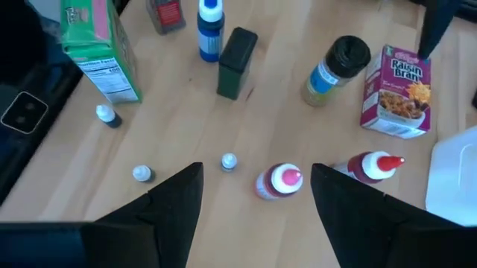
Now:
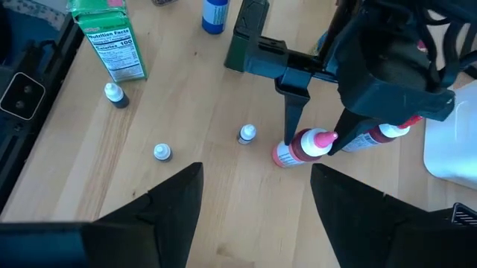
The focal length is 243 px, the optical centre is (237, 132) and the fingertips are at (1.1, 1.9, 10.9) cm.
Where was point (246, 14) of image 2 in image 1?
[232, 47]
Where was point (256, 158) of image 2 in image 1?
[237, 187]
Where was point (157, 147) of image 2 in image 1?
[136, 169]
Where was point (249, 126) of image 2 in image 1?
[228, 156]
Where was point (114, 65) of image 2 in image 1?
[106, 89]
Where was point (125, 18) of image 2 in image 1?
[110, 50]
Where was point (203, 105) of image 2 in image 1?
[191, 130]
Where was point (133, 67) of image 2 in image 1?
[125, 91]
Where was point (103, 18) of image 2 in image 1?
[90, 49]
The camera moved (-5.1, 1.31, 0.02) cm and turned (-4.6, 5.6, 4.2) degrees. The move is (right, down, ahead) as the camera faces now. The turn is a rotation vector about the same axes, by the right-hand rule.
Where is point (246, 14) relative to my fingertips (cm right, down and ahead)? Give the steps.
Match in image 1: (232, 47)
Lens distortion: small
With the camera's turn undone = (232, 47) rotated by (4.6, -5.6, -4.2) degrees = (200, 25)
Shift in x = 200 − 246 = -46 px
Pixels from centre = 200 − 237 = -37 px
Depth = (focal length × move right − pixels from centre × move ahead) ÷ shift = (243 × (-5.1) − (-37) × 0.02) ÷ (-46) = (-1239.3 − (-0.74)) ÷ (-46) = -1238.56 ÷ (-46) = 26.9 cm
Right of the camera = (x − centre x) × depth ÷ focal length = (246 − 237) × 26.9 ÷ 243 = 1.0 cm
Down from the camera = (y − centre y) × depth ÷ focal length = (14 − 132) × 26.9 ÷ 243 = -13.1 cm
Offset = (right, down, depth) − fingertips = (1.0, -13.1, 26.9) − (1.1, 1.9, 10.9) = (-0.1, -15.0, 16.0) cm
If I closed now, would that point be between the fingertips? no
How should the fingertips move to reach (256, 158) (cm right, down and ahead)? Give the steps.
Match in image 1: (237, 187)
Lens distortion: small
With the camera's turn undone = (237, 187) rotated by (4.6, -5.6, -4.2) degrees = (217, 168)
Shift in x = 217 − 256 = -39 px
Pixels from centre = 217 − 237 = -20 px
Depth = (focal length × move right − pixels from centre × move ahead) ÷ shift = (243 × (-5.1) − (-20) × 0.02) ÷ (-39) = (-1239.3 − (-0.4)) ÷ (-39) = -1238.9 ÷ (-39) = 31.8 cm
Right of the camera = (x − centre x) × depth ÷ focal length = (256 − 237) × 31.8 ÷ 243 = 2.5 cm
Down from the camera = (y − centre y) × depth ÷ focal length = (158 − 132) × 31.8 ÷ 243 = 3.4 cm
Offset = (right, down, depth) − fingertips = (2.5, 3.4, 31.8) − (1.1, 1.9, 10.9) = (1.4, 1.5, 20.9) cm
If I closed now, would that point be between the fingertips? no
